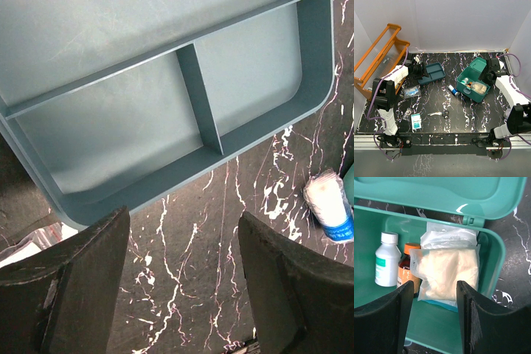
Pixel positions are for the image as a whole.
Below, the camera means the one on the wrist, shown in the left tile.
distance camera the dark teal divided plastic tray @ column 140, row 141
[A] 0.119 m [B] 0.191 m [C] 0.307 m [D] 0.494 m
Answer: [B]
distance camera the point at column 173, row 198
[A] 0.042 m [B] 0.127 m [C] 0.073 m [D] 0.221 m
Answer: [D]
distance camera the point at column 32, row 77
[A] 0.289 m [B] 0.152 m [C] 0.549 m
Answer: [B]
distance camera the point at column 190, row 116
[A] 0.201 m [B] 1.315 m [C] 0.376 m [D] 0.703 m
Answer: [A]
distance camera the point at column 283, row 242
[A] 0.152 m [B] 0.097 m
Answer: [B]
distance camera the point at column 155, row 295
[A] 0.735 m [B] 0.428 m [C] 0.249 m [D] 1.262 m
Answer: [C]
